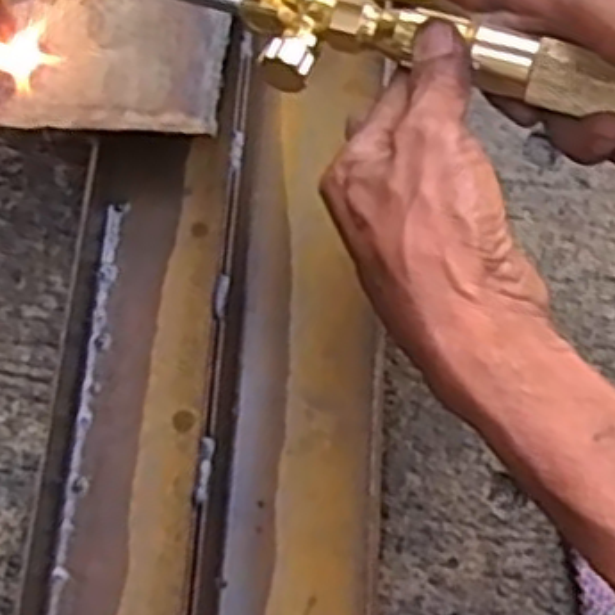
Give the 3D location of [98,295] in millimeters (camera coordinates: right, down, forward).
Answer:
(-106, -8, 558)

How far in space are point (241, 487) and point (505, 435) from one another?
19.8 centimetres

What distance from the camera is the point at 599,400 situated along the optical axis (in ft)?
1.139

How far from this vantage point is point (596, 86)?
1.317ft

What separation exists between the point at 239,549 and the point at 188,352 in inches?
3.91

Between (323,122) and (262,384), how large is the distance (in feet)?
0.483

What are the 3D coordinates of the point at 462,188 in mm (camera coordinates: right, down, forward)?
(54, -41, 363)

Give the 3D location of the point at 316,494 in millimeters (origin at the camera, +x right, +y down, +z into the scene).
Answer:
(5, 86, 514)

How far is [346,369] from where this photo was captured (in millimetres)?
539

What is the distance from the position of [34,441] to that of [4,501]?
3.1cm

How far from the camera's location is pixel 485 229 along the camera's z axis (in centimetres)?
36.2

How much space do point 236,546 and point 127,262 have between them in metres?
0.158

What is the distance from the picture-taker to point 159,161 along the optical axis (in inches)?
22.91

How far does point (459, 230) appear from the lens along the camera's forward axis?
35.9 centimetres

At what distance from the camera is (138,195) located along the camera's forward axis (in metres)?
0.577

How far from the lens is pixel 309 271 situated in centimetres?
55.6

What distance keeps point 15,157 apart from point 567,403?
0.373m

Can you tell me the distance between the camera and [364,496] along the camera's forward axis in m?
0.517
